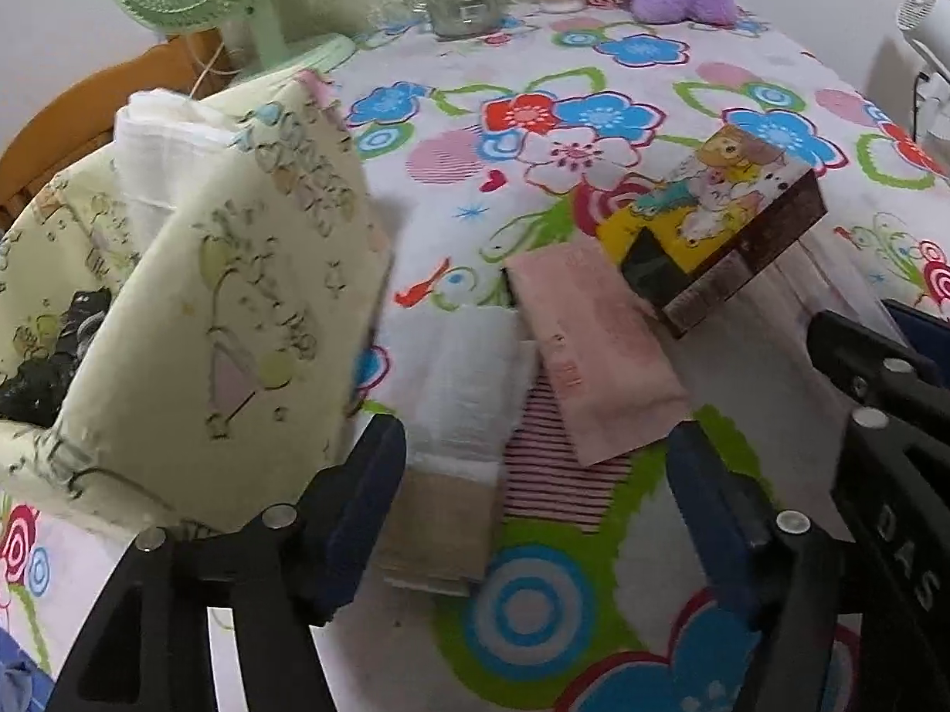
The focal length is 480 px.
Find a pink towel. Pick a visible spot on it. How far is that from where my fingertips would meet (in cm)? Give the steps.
Where the fingertips would meet: pixel (530, 423), depth ≈ 13.1 cm
Pink towel: pixel (596, 347), depth ≈ 15.8 cm
Forward = object depth - fingertip depth = 15.8 - 13.1 = 2.7 cm
Right of the fingertips ≈ 2.2 cm
Down from the fingertips ≈ -1.9 cm
Straight-line distance = √(forward² + right² + down²) = √(2.7² + 2.2² + (-1.9)²) = 4.0 cm
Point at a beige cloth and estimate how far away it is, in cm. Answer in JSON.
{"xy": [434, 540], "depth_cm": 11.8}
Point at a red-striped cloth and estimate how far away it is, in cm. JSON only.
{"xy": [558, 470], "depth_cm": 13.9}
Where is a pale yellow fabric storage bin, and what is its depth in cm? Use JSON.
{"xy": [218, 300], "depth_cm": 9.0}
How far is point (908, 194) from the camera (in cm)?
20.7
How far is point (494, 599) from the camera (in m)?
0.113
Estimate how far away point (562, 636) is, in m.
0.105
